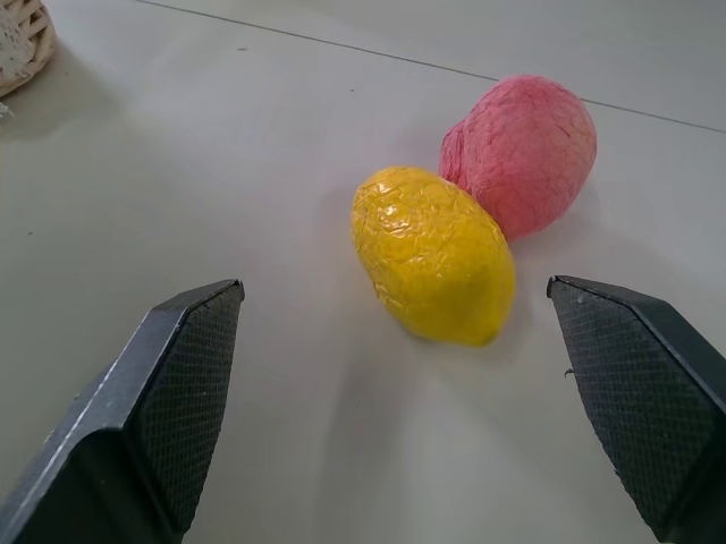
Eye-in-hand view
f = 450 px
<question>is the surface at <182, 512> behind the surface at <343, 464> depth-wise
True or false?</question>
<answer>False.</answer>
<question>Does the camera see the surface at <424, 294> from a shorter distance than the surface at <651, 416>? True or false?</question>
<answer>False.</answer>
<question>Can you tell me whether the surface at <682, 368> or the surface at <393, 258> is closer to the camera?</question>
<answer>The surface at <682, 368>.</answer>
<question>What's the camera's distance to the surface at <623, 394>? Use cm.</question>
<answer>7.4 cm.</answer>
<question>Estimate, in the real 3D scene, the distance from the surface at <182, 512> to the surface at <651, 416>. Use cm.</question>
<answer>7.2 cm.</answer>
